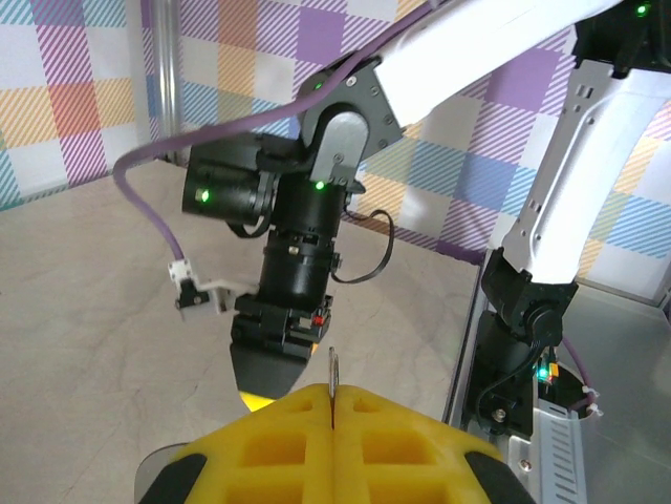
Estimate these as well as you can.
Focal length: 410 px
What distance separates the spot at (593,17) from the camera? In m, please.
Answer:
0.318
Could you estimate how far the spot at (557,80) is from the camera? In m, please.
Answer:
0.625
Which is closer to the camera if you compare the spot at (172,393) and the spot at (295,28)?
Answer:
spot at (172,393)
How much distance separates the camera from the spot at (48,459)? In m, please.
Answer:
0.332
If I drew a straight line from the spot at (172,393) to the spot at (557,80), how long would it be? In m, please.
Answer:
0.682
How far away does the spot at (423,198) sit from the point where this was shot? In m, please.
Answer:
0.792
Checking: how far is the spot at (78,439) from my camera right now? In m, please.
Answer:
0.350
What's the distance between the spot at (78,439) and the spot at (295,28)? In m, please.
Answer:
0.718
